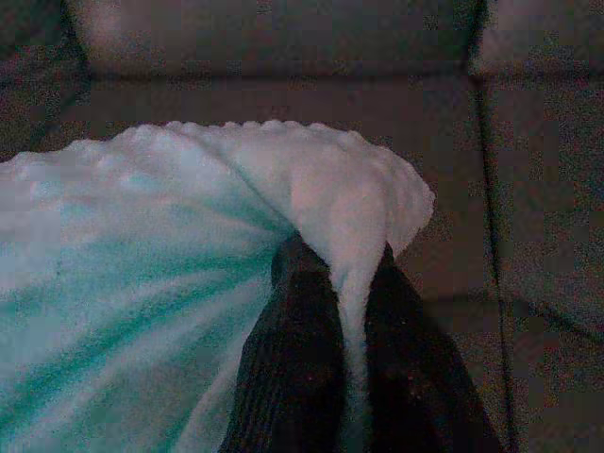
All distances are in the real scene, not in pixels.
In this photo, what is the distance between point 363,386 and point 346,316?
0.45 inches

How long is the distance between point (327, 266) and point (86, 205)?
0.220ft

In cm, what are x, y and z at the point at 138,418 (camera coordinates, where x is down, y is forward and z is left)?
(3.9, 7.5, 3.3)

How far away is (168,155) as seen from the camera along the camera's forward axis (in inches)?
4.44

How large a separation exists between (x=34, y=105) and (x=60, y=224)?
51.3 centimetres

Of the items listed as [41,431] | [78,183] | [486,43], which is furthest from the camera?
[486,43]

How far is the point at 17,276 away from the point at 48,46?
56.6 cm

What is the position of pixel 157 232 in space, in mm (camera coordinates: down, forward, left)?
(2, 93, 36)

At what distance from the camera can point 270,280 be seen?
0.101 meters

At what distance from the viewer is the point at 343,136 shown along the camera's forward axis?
0.111 metres

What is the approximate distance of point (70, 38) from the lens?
0.490 m

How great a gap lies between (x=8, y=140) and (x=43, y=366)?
0.504 meters

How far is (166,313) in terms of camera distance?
0.288 ft

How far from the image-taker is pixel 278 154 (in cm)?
9.8

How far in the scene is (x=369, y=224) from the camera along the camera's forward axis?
0.072 metres

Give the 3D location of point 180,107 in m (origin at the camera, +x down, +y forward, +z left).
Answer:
(-0.142, 0.463, 0.149)

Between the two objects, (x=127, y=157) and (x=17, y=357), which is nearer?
(x=17, y=357)

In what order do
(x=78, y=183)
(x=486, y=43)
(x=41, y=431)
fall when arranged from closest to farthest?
(x=41, y=431), (x=78, y=183), (x=486, y=43)

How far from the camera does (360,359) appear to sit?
63 mm

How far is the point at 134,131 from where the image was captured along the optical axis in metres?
0.134

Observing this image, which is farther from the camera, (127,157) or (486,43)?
(486,43)

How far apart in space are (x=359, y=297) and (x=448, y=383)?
0.061 ft
